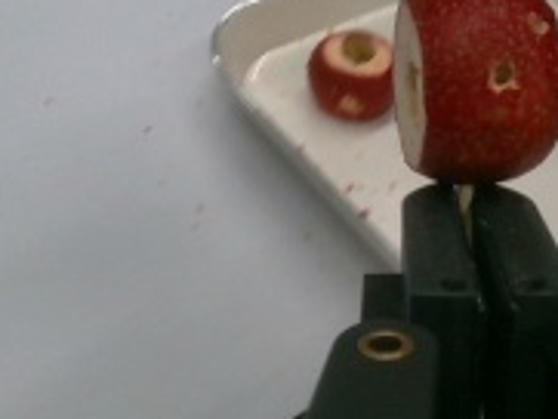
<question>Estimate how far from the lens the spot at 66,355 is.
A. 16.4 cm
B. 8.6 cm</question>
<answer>A</answer>
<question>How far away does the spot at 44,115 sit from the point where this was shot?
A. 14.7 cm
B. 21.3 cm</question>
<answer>B</answer>
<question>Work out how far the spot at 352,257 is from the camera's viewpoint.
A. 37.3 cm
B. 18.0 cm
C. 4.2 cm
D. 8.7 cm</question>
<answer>B</answer>
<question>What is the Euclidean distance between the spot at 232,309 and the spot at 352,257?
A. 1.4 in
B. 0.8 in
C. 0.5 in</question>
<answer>A</answer>
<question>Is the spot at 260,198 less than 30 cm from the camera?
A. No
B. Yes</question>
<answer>B</answer>
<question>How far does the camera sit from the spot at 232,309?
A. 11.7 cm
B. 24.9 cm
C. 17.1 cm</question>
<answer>C</answer>
